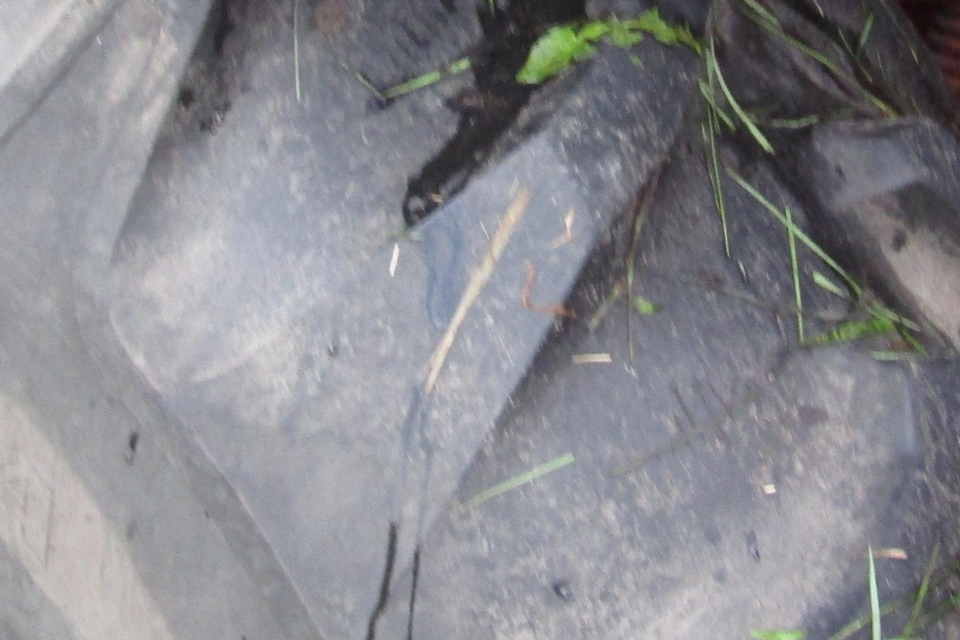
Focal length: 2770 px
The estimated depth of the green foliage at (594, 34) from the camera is 5.3 feet.
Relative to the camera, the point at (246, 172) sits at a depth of 5.2 feet.
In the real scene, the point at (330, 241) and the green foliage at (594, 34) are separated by 0.7 feet, point to point.
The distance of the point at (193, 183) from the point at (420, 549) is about 0.8 feet.
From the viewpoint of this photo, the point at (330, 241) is 5.1 feet away.
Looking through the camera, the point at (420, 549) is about 5.0 feet away.
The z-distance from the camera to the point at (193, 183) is 5.2 feet.
